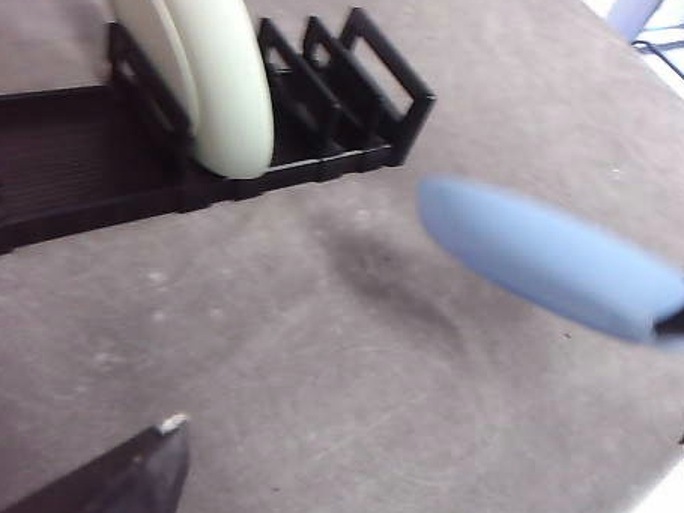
- Name the horizontal side of the gripper, as seen in the picture, where the blue plate located at x=547, y=261 is.
- right
- Along the camera's axes, how far is it from the rack located at x=68, y=163 to the blue plate located at x=547, y=261 in each of left/right, up/down and forward/back?
- 31.3 centimetres to the right; 6.6 centimetres down; 6.2 centimetres back
